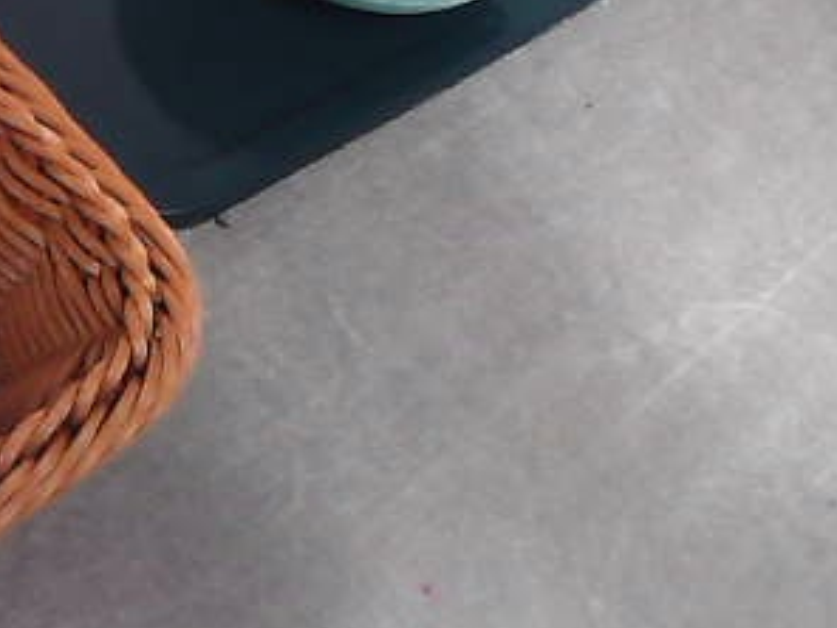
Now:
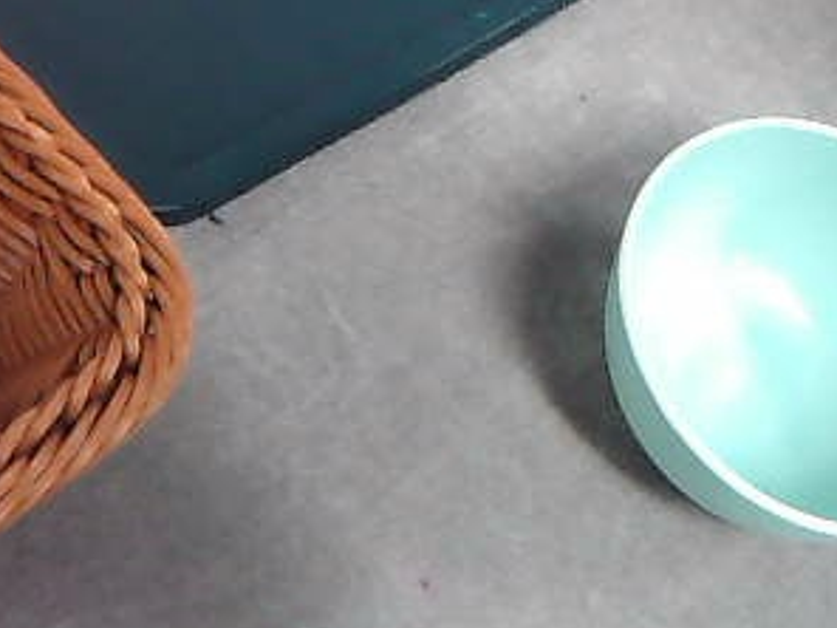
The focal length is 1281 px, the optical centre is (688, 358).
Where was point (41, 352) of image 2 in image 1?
[47, 353]
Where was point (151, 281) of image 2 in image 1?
[159, 284]
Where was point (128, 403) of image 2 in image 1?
[134, 406]
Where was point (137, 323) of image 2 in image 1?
[144, 326]
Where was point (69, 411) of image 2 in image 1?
[75, 414]
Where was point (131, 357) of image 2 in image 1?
[139, 360]
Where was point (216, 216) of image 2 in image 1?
[222, 219]
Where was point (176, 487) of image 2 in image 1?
[179, 490]
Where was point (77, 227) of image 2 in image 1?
[86, 230]
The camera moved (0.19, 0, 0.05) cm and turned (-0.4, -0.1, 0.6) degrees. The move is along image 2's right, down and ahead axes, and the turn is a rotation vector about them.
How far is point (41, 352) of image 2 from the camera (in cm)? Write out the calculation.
Same point in image 1: (47, 353)
Lens distortion: small
With the camera's turn undone = (47, 353) rotated by (0.4, 0.1, -0.6) degrees = (50, 351)
Shift in x = 50 − 41 = 9 px, too small to triangulate
Depth by eye ≈ 27.2 cm
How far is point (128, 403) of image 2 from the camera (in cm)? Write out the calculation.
Same point in image 1: (134, 406)
Lens distortion: small
With the camera's turn undone = (134, 406) rotated by (0.4, 0.1, -0.6) degrees = (137, 403)
Shift in x = 137 − 128 = 9 px, too small to triangulate
Depth by eye ≈ 24.8 cm
